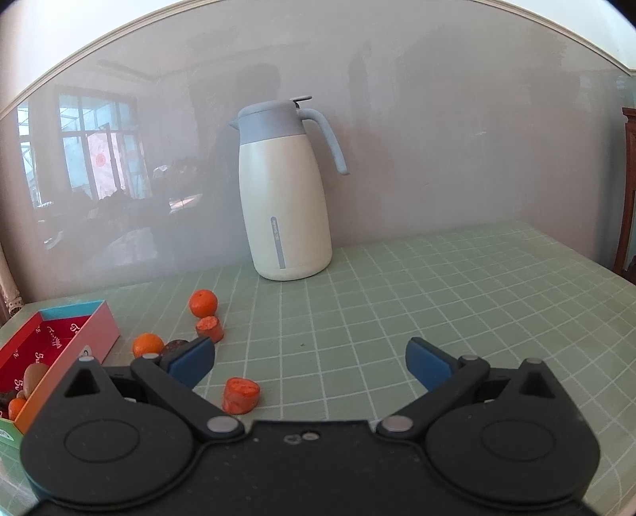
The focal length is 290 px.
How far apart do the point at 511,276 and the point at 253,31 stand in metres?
0.59

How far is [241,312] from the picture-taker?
0.38 metres

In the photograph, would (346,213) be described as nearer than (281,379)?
No

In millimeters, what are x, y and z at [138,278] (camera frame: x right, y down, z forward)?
(-372, 19, 562)

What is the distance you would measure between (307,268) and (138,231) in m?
0.37

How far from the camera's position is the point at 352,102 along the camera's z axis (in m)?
0.46

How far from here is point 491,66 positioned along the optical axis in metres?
0.43

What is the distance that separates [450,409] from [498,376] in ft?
0.09

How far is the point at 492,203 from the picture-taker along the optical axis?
0.55m

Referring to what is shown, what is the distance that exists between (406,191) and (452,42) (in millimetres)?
348

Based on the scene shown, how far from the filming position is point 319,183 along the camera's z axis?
16.78 inches

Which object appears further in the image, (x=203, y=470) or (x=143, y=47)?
(x=143, y=47)

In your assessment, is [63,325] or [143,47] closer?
[63,325]

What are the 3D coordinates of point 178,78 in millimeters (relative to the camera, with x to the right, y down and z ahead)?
(-246, -354, 423)

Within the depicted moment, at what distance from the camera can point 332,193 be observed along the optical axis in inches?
20.60

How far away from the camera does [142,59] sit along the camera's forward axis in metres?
0.40

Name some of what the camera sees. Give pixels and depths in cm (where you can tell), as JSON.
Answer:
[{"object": "white thermos jug", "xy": [284, 199], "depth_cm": 40.1}, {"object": "dark fruit", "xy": [175, 345]}]

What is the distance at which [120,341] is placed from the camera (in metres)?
0.34
